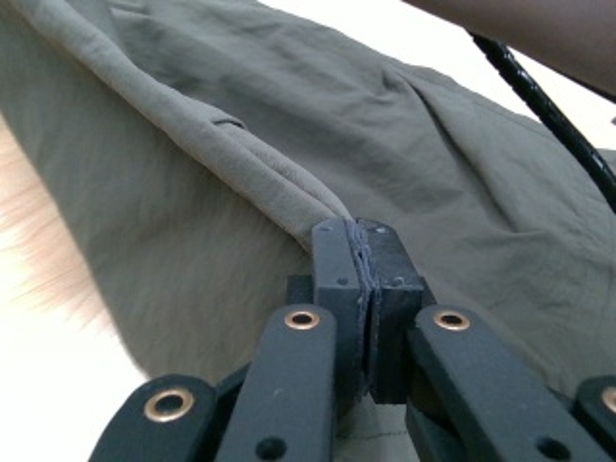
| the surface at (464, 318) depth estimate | 74 mm |
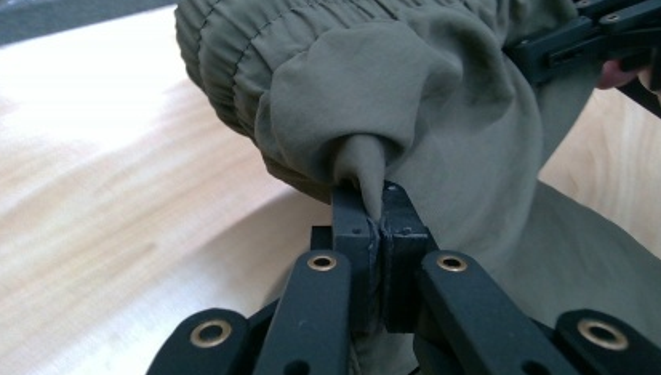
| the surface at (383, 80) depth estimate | 90 mm |
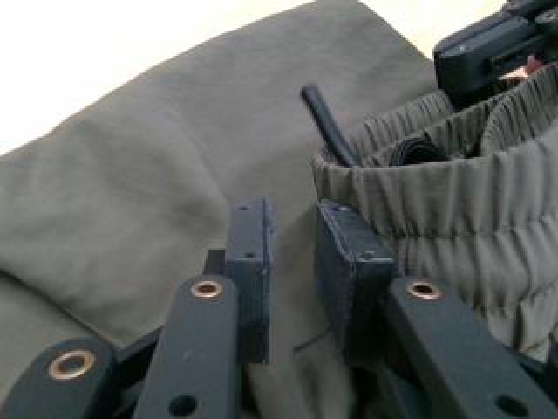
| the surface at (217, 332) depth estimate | 60 mm |
